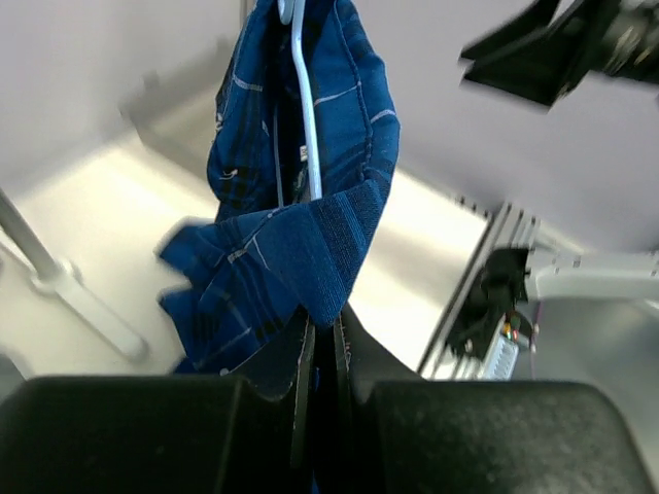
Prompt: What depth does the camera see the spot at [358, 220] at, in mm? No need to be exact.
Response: 123

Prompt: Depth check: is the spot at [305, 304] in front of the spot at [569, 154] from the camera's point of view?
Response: Yes

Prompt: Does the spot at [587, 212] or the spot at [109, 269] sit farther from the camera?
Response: spot at [587, 212]

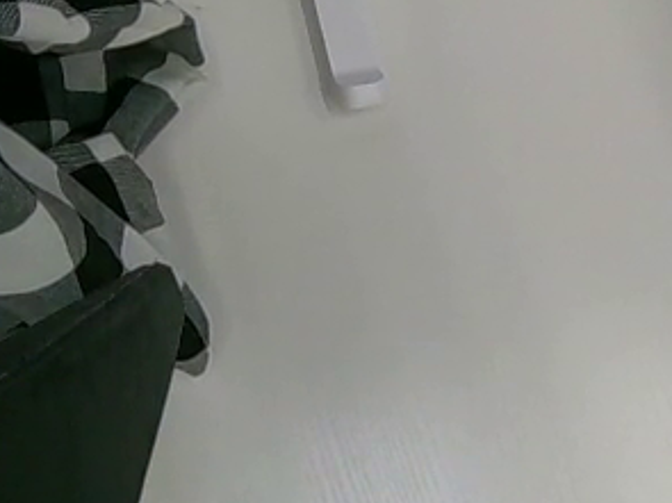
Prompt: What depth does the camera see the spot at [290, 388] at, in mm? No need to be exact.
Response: 489

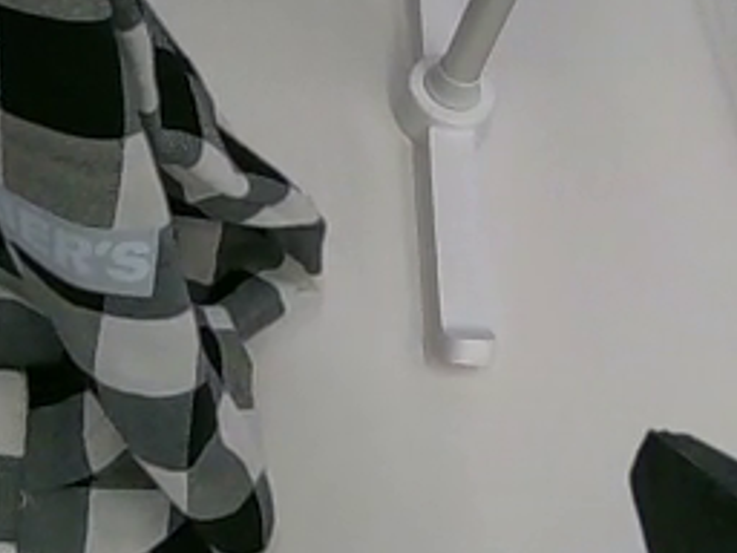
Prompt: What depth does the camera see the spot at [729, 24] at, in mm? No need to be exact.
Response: 843

